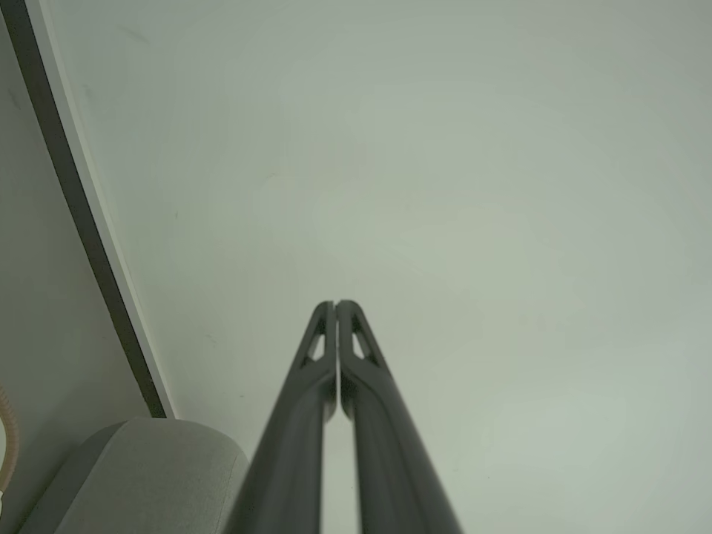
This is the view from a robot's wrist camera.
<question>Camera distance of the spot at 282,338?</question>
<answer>0.789m</answer>
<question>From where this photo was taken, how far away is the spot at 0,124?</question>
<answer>0.481m</answer>
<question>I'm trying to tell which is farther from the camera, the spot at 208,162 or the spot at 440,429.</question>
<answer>the spot at 440,429</answer>
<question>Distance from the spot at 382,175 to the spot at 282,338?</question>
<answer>0.412m</answer>
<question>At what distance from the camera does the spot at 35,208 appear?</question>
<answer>0.546m</answer>
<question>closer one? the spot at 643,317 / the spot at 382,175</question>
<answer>the spot at 382,175</answer>
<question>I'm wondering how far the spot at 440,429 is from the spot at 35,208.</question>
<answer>0.995m</answer>
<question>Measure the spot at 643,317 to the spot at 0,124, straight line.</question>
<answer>1.195m</answer>
